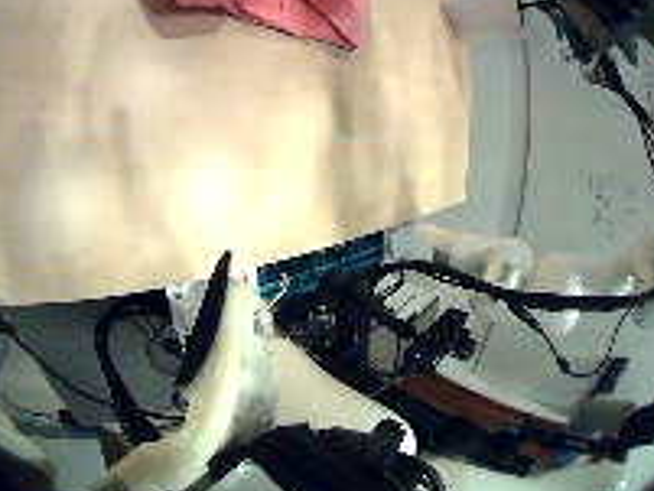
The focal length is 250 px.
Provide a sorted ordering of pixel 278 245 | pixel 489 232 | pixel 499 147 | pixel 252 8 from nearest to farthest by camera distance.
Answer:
pixel 252 8 < pixel 278 245 < pixel 499 147 < pixel 489 232

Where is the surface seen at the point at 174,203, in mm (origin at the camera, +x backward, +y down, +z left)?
(-242, -37, 167)

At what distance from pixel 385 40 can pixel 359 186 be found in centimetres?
28.7

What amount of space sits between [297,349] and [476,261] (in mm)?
396

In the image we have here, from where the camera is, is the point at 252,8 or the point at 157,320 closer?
the point at 252,8

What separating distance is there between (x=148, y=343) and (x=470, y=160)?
4.706 ft

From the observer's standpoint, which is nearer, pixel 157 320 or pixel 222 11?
pixel 222 11

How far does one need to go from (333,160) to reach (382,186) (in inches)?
5.51

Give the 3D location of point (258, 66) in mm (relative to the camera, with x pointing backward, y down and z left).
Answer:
(-238, -209, 87)

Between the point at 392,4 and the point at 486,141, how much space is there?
0.963 m

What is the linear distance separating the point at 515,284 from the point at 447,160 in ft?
1.302

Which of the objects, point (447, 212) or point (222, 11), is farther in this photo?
point (447, 212)

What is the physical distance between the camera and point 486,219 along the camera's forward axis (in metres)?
1.150

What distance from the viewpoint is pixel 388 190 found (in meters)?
0.478

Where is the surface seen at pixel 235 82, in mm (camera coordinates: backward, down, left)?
(-231, -179, 109)

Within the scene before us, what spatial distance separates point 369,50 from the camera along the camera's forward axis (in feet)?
1.080

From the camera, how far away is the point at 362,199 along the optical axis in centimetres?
43.6

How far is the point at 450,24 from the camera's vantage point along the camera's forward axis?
46.8cm

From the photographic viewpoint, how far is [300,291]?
0.478 m

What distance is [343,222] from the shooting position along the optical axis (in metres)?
0.421

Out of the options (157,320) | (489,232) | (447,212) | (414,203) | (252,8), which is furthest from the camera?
(447,212)

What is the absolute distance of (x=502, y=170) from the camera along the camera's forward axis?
3.299ft

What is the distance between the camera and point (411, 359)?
0.309m
